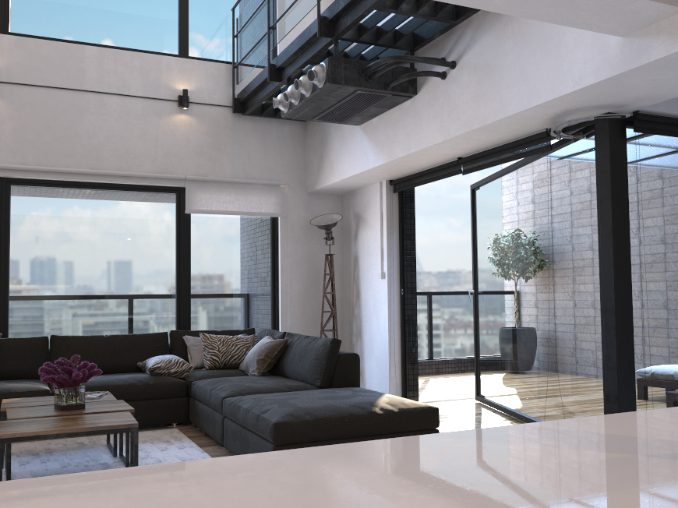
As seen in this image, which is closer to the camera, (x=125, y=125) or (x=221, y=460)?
(x=221, y=460)

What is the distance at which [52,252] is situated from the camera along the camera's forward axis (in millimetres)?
6180

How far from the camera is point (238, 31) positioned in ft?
22.1

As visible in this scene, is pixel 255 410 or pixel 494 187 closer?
pixel 255 410

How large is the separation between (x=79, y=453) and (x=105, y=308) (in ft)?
7.13

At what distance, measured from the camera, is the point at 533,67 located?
3.96m

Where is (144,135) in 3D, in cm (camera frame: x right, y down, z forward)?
(-182, -111, 650)

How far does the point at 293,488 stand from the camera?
969mm

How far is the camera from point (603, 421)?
4.72ft

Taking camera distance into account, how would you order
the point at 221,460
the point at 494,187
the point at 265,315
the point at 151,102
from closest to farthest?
the point at 221,460 → the point at 494,187 → the point at 151,102 → the point at 265,315

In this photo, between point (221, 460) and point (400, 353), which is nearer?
point (221, 460)

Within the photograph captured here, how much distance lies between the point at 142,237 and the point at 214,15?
2340mm

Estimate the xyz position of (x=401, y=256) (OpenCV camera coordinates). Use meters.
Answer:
(0.58, 0.03, 6.39)

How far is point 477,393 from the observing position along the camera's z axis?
21.3 feet

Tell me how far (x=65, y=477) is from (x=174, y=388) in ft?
14.3

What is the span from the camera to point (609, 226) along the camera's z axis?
409cm

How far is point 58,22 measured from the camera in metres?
6.31

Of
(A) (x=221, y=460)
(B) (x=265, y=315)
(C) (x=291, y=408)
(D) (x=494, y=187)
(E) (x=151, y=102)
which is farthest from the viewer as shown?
(B) (x=265, y=315)

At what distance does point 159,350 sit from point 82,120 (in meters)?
2.21

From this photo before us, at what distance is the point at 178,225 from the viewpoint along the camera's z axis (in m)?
6.64

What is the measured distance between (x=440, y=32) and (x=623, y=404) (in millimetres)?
2713

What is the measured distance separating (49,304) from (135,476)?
558cm

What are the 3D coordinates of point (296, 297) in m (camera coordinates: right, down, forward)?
(-0.43, 0.44, 7.03)
